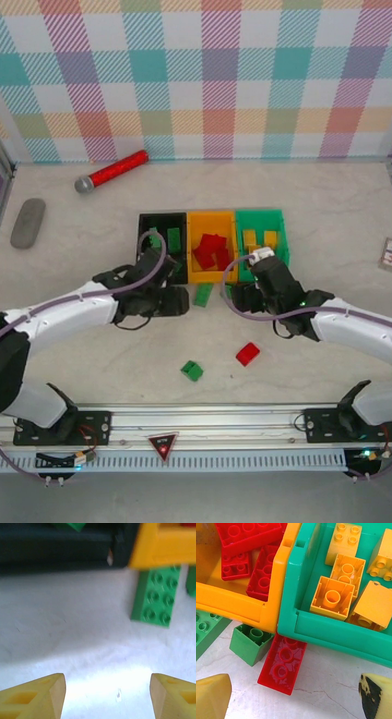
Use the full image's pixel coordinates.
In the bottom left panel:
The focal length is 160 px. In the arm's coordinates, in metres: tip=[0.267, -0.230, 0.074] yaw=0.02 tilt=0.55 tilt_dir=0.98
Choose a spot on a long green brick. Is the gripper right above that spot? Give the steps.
Long green brick: pixel (155, 596)
Where the gripper would land: (87, 659)
Gap right in the picture: about 0.055 m
Gap up in the picture: about 0.056 m
Picture right, in the arm's axes = (cos(yaw), sin(yaw)) = (cos(0.02), sin(0.02)) = (1.000, 0.020)
Picture up, in the arm's axes = (-sin(yaw), cos(yaw)) = (-0.020, 1.000)
Move = gap right * picture right + gap up * picture up = 0.055 * (1.000, 0.020) + 0.056 * (-0.020, 1.000) = (0.054, 0.057) m
New position = tip + move = (0.267, -0.230) + (0.054, 0.057) = (0.321, -0.173) m
Distance to move = sqrt(0.054^2 + 0.057^2) = 0.079 m
Lined up (within 0.02 m)? 0.079 >= 0.02, so no
